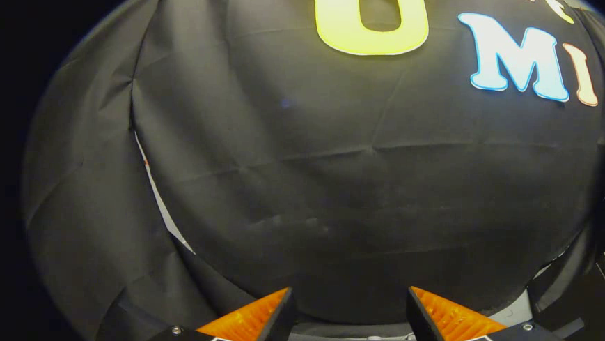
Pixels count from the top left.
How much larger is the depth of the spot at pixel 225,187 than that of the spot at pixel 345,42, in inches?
4.6 in
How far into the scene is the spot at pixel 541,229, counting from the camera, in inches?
17.2 in
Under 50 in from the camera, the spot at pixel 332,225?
Yes
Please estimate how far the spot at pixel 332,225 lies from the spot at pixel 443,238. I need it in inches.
13.8 in
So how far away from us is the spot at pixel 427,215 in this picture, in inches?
22.3 in
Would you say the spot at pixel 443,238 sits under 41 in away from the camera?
Yes
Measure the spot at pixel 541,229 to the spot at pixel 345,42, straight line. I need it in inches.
36.9 in
